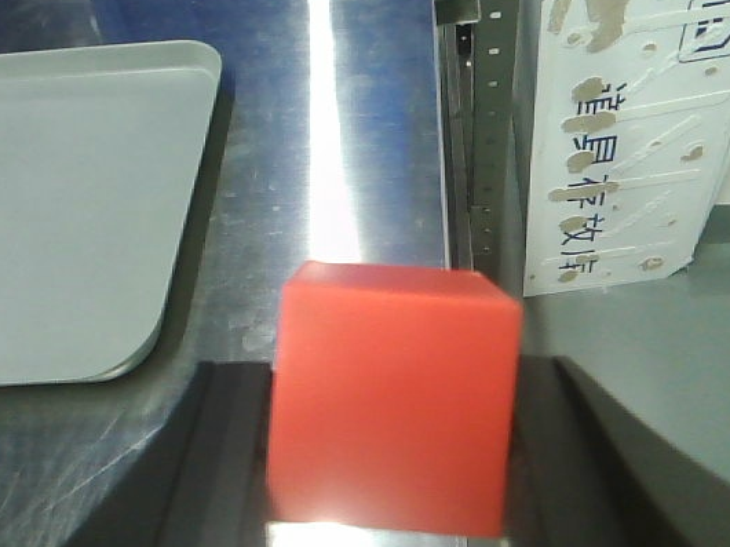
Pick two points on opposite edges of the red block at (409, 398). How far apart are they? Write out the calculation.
Real span: about 3.3 cm
Edge pixels: (271, 387), (513, 407)
Apparent span = sqrt((513 - 271)^2 + (407 - 387)^2) = 243 px
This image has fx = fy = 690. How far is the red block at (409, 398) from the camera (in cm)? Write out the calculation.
Distance from the camera = focal length * real span / apparent span = 690 * 3.3 / 243 = 9.4 cm
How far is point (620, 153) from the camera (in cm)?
96.7
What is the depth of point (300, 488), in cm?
9.4
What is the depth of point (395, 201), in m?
0.366
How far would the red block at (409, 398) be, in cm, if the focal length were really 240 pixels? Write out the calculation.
Distance from the camera = focal length * real span / apparent span = 240 * 3.3 / 243 = 3.3 cm
